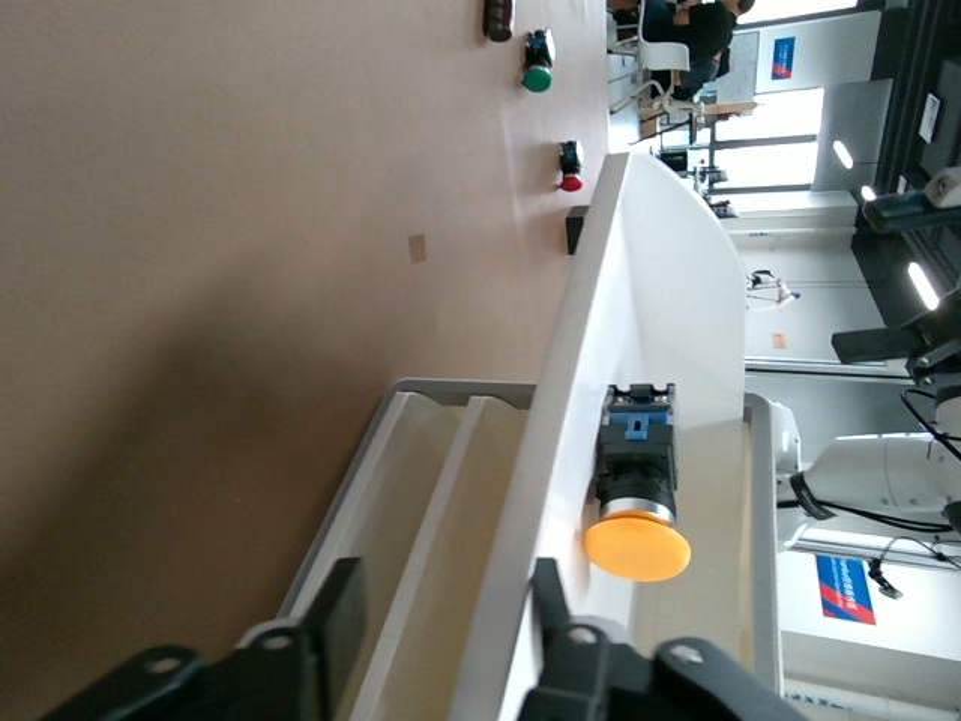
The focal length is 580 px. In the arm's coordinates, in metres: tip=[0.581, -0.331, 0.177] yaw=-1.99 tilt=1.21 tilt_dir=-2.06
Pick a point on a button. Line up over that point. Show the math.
Button: pixel (638, 503)
Going straight down, the gripper lands at: (33, 507)
Gap right in the image: about 0.088 m
Gap up in the image: about -0.003 m
Image right, in the arm's axes = (cos(yaw), sin(yaw)) = (cos(-1.99), sin(-1.99)) = (-0.407, -0.913)
Image up, in the arm's axes = (-sin(yaw), cos(yaw)) = (0.913, -0.407)
Move = gap right * image right + gap up * image up = 0.088 * (-0.407, -0.913) + (-0.003) * (0.913, -0.407) = (-0.039, -0.079) m
Goal = tip + move = (0.581, -0.331) + (-0.039, -0.079) = (0.542, -0.410) m
Length of the move = sqrt((-0.039)^2 + (-0.079)^2) = 0.088 m
Lined up to begin with (within 0.02 m)? 0.088 >= 0.02, so no
